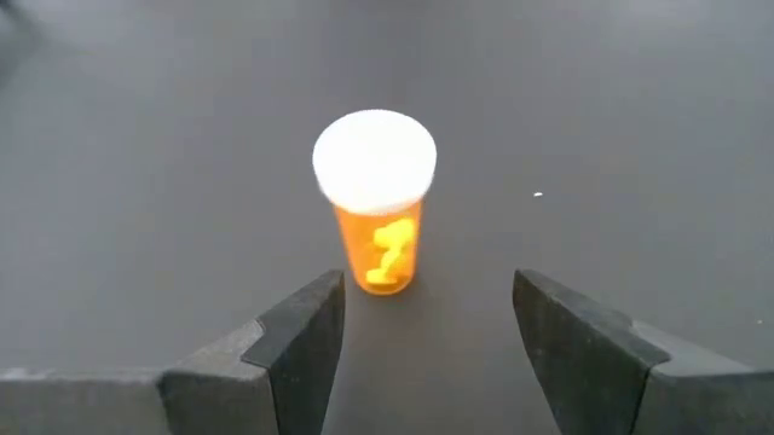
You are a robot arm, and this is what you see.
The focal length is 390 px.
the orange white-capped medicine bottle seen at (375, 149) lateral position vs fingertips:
Left 14mm.
